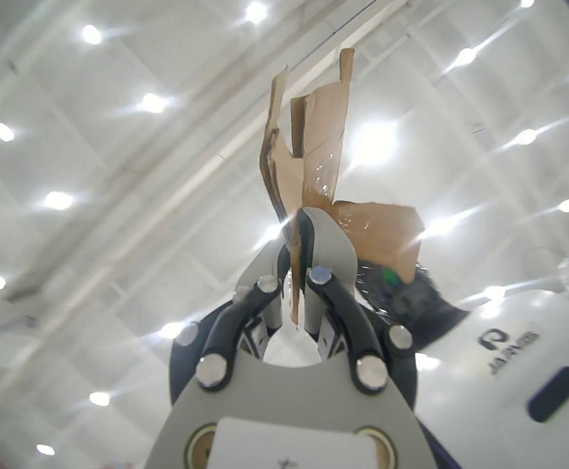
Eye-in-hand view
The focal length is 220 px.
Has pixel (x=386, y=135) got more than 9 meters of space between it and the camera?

Nope.

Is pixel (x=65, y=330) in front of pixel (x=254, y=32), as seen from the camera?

Nope.

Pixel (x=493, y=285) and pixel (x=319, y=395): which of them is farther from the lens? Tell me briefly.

Pixel (x=493, y=285) is farther.

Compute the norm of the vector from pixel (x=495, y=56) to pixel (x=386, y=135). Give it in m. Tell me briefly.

About 2.16 meters, straight-line.

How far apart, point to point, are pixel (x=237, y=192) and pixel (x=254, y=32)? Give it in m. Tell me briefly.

approx 2.94 meters

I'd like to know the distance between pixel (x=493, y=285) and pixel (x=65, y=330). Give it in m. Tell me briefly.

Around 8.89 meters, point to point.

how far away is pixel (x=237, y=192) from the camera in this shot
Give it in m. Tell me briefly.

It's roughly 4.17 meters from the lens.

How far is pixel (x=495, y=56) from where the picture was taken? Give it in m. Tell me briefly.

3.16 meters from the camera.

